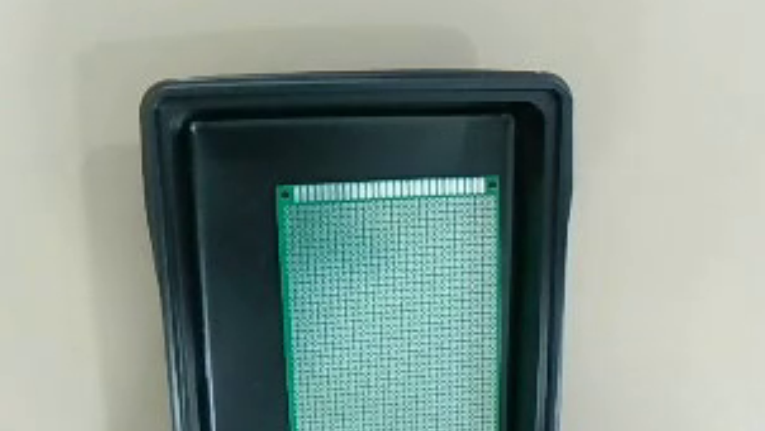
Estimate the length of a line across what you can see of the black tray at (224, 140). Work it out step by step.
Physical span ≈ 13.0 cm
Opposite edges: (168, 347), (558, 332)
Span in the image = sqrt((558 - 168)^2 + (347 - 332)^2) = 390 px
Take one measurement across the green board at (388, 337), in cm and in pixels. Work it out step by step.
Physical span ≈ 7.9 cm
Opposite edges: (285, 342), (500, 332)
Span in the image = sqrt((500 - 285)^2 + (342 - 332)^2) = 215 px
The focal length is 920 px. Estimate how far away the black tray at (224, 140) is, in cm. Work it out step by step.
Distance = focal length * physical span / span in the image = 920 * 13.0 / 390 = 30.7 cm
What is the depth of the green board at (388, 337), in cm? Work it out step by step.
Distance = focal length * physical span / span in the image = 920 * 7.9 / 215 = 33.8 cm
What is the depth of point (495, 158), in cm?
31.1
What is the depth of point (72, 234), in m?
0.314
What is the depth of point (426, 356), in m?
0.332
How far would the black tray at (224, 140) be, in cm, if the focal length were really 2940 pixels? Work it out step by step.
Distance = focal length * physical span / span in the image = 2940 * 13.0 / 390 = 98.0 cm
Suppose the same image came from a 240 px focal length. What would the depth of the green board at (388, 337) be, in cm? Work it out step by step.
Distance = focal length * physical span / span in the image = 240 * 7.9 / 215 = 8.8 cm
